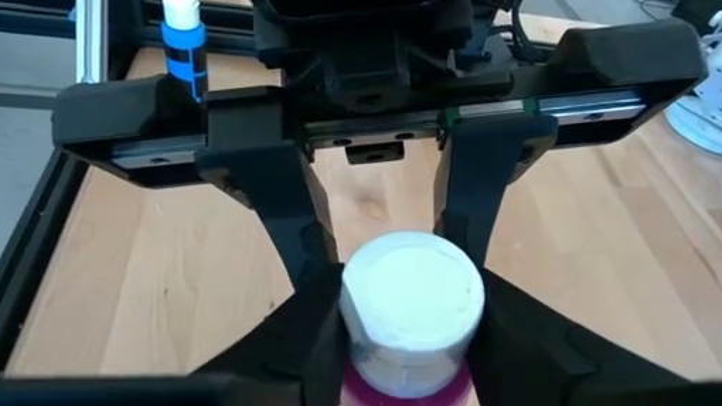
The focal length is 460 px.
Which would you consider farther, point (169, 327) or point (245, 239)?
point (245, 239)

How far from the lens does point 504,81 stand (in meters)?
0.135

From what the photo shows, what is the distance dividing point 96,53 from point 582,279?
1.477ft

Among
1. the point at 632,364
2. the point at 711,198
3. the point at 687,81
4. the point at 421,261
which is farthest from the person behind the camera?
the point at 711,198

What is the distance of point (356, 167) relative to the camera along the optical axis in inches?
16.04

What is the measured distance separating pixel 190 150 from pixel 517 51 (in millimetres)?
495

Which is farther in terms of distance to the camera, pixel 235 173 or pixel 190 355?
pixel 190 355

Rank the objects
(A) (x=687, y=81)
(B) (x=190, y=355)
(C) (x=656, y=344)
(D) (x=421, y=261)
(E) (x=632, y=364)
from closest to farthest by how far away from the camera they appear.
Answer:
(E) (x=632, y=364), (D) (x=421, y=261), (A) (x=687, y=81), (B) (x=190, y=355), (C) (x=656, y=344)

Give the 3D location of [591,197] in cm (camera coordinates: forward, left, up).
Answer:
(43.6, -22.0, 0.5)

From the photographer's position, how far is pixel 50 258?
309 millimetres

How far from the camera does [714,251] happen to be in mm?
415

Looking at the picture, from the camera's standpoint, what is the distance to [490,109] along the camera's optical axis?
0.450 feet

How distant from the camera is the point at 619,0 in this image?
3068 millimetres

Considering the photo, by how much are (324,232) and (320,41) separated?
0.054 metres

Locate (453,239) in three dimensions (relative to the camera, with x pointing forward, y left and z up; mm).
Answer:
(129, -26, -10)

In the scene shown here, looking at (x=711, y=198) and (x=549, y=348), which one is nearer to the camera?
(x=549, y=348)

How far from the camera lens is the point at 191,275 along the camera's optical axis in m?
0.312

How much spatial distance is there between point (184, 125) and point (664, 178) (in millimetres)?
500

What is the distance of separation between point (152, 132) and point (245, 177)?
0.030 m

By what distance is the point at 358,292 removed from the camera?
0.086 metres

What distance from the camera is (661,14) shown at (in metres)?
3.055

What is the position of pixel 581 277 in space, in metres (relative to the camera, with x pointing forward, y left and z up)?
(0.368, -0.177, -0.060)

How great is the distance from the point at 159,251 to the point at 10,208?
1235mm
